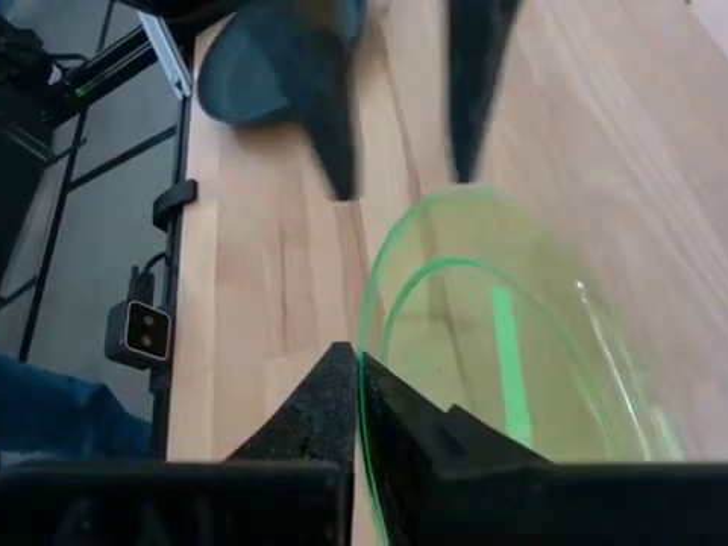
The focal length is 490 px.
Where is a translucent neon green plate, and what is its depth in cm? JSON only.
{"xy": [489, 325], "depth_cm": 28.7}
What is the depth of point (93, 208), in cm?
228.9
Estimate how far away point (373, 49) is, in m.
0.437
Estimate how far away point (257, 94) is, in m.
0.490
